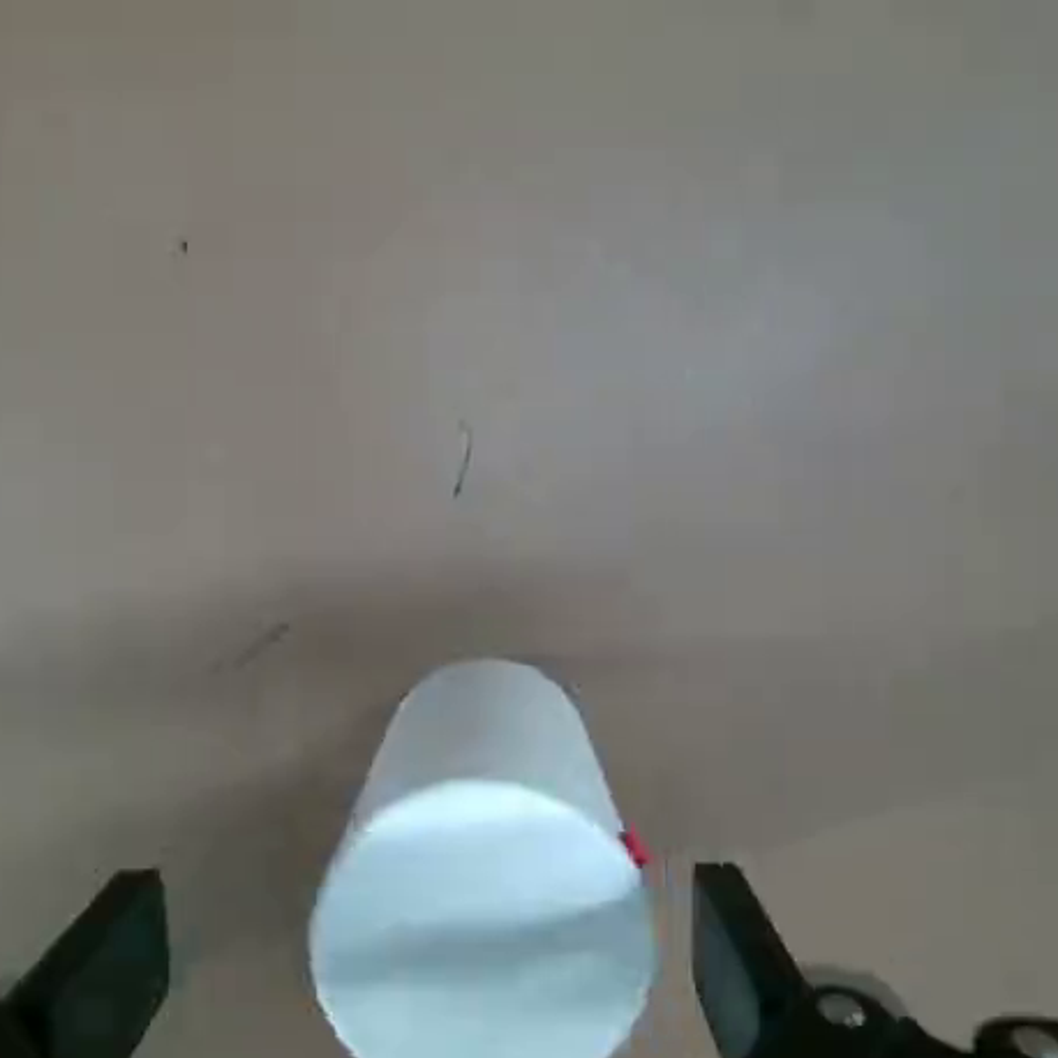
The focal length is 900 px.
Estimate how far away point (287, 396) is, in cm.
25.1
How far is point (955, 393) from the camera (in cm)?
24.8
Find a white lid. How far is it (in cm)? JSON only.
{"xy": [479, 929], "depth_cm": 14.4}
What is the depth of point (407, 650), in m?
0.257
